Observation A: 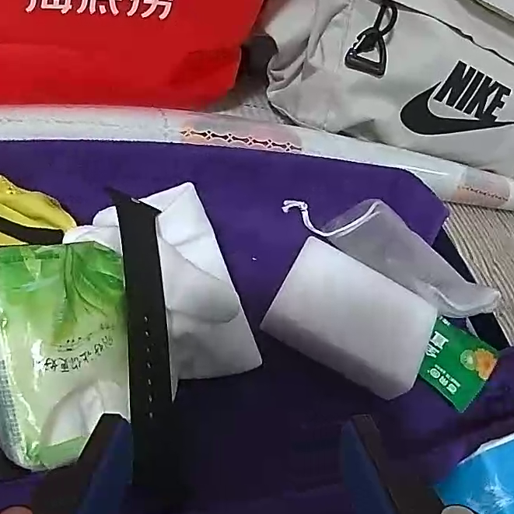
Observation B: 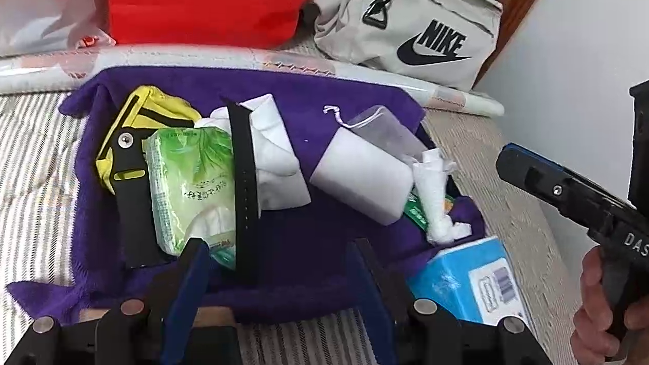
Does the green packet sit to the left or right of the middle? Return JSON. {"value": "left"}
